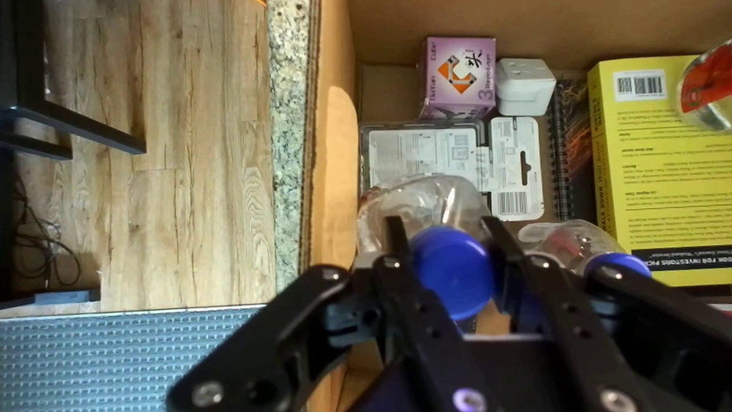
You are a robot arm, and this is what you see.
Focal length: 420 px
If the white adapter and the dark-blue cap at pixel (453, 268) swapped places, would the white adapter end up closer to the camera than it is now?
Yes.
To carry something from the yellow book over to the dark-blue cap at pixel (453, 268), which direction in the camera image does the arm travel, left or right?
Left.
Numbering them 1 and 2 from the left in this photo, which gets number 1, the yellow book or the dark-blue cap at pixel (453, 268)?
The dark-blue cap.
